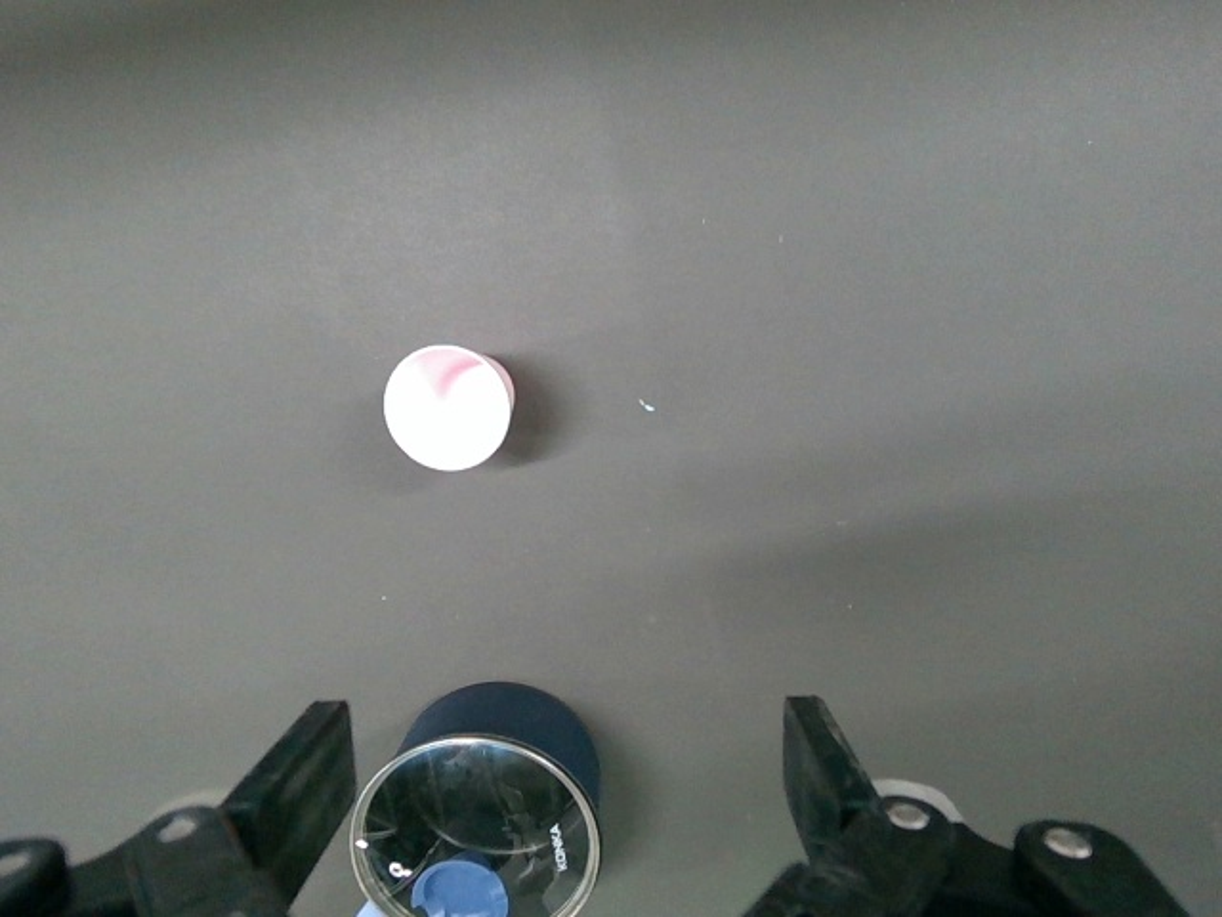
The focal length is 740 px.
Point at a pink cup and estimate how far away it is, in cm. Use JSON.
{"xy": [447, 405], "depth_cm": 46.9}
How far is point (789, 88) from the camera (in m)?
0.48
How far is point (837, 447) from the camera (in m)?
0.53
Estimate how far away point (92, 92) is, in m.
0.49
